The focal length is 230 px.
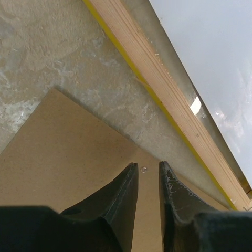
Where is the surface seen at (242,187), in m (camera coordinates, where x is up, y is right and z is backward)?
(-0.056, 0.105, -0.190)

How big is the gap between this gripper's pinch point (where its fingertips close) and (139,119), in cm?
4.0

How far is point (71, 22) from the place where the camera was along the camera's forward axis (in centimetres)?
15.1

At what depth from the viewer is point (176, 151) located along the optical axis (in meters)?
0.183

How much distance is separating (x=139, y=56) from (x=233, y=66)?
0.275 feet

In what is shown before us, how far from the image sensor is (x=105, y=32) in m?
0.153

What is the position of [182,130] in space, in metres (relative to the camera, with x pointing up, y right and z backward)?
(-0.003, 0.041, -0.160)

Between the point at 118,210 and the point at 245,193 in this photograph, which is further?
the point at 245,193

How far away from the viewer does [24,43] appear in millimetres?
150

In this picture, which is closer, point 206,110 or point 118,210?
point 118,210

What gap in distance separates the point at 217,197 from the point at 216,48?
0.133 meters

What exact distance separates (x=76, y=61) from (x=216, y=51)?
0.104 metres

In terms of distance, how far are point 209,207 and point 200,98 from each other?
0.116 metres

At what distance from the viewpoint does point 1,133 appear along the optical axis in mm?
161

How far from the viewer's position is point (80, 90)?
6.36 inches

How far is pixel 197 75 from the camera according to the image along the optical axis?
0.558 ft

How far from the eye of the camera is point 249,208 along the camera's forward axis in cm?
18.6

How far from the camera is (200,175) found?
0.193 meters

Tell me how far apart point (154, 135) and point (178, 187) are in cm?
8.4

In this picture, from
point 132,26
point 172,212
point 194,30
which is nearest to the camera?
point 172,212

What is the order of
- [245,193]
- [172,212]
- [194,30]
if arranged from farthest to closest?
[245,193] > [194,30] > [172,212]

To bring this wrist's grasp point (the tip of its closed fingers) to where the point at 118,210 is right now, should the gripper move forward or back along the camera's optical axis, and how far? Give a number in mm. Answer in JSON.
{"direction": "back", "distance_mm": 74}

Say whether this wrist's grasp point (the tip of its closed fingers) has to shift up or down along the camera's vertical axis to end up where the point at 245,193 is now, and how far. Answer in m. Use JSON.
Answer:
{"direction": "down", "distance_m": 0.033}

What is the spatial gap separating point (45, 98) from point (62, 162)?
4.6cm

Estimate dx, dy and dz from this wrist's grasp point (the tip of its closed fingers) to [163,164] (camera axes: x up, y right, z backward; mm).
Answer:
(4, 7, 16)

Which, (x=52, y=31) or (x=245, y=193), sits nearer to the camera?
(x=52, y=31)

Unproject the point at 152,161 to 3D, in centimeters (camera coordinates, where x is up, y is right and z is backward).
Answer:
(-2.9, 2.1, -18.0)
